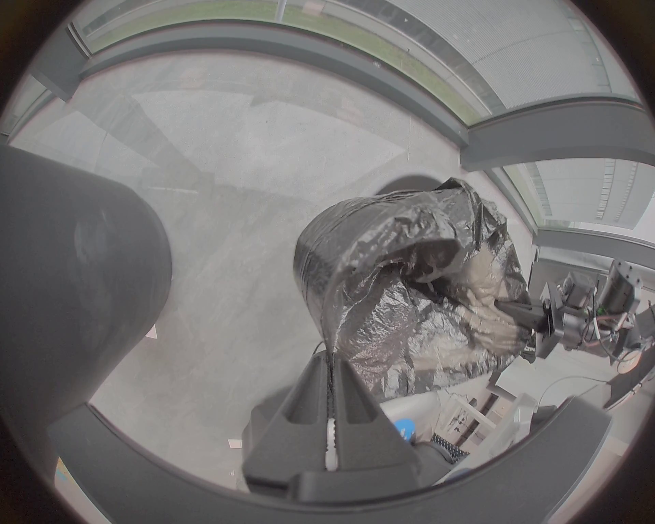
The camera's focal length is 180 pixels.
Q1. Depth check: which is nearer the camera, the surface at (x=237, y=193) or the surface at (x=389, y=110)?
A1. surface at (x=237, y=193)

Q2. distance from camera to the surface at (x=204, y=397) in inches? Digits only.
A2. 13.0

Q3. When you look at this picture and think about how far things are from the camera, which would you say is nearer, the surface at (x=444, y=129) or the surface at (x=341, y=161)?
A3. surface at (x=341, y=161)

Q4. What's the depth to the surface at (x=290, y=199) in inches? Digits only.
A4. 13.6

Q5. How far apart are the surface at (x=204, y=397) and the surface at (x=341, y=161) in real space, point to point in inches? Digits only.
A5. 27.0

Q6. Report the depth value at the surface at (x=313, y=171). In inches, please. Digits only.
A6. 13.8

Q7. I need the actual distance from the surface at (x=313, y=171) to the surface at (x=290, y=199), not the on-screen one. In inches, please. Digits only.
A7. 3.2

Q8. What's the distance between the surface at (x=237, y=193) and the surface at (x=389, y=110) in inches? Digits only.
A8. 17.8

